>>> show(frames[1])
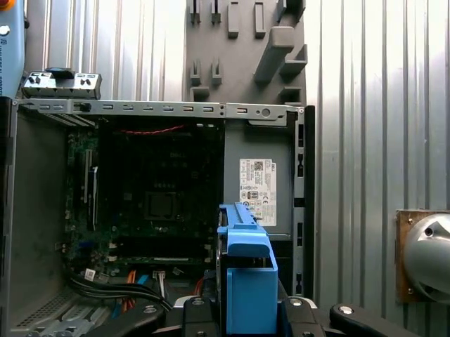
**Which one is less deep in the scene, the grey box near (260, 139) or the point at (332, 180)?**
grey box near (260, 139)

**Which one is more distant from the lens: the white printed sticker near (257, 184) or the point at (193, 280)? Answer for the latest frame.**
point at (193, 280)

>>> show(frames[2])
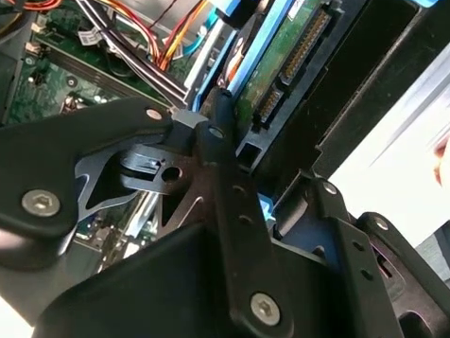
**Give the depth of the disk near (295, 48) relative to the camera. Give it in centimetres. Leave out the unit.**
11.3

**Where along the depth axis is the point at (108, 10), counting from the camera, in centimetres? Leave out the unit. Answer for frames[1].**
48.1

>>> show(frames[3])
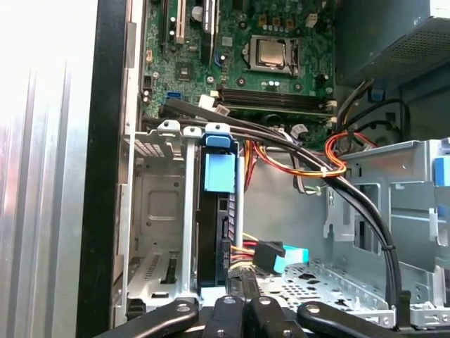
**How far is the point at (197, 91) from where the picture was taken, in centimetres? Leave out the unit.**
34.0

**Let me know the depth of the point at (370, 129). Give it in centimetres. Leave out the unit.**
38.1

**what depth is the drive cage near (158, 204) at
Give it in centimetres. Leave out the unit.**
33.9

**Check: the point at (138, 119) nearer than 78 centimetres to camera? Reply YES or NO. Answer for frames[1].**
YES.

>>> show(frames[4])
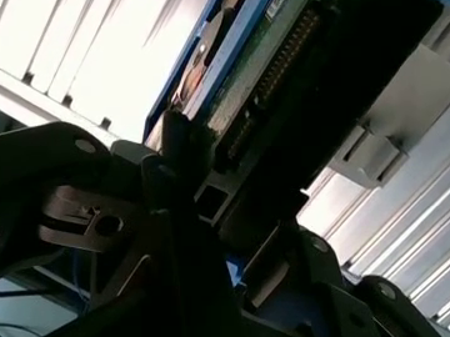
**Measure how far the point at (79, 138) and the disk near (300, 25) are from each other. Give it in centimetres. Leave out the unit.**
5.7

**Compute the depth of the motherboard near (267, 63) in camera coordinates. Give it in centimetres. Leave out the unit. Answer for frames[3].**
35.0

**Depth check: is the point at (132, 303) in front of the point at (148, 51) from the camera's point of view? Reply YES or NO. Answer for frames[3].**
YES.

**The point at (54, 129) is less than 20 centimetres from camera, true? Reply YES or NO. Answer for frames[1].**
NO.

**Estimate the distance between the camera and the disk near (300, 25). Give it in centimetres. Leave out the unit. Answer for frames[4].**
11.7

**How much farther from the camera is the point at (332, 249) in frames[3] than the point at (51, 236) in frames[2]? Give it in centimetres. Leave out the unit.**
29.3

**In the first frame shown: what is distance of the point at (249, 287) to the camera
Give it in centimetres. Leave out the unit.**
10.8

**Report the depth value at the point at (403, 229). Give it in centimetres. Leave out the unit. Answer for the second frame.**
48.3

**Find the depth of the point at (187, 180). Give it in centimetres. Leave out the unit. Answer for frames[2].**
11.4

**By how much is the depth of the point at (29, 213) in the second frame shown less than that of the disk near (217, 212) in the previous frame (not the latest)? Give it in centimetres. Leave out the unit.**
13.4

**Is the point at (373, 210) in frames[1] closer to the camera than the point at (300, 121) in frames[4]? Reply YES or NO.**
NO.

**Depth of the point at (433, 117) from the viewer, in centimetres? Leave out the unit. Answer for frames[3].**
33.7

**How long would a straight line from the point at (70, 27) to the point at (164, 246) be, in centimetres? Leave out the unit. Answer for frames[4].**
37.0

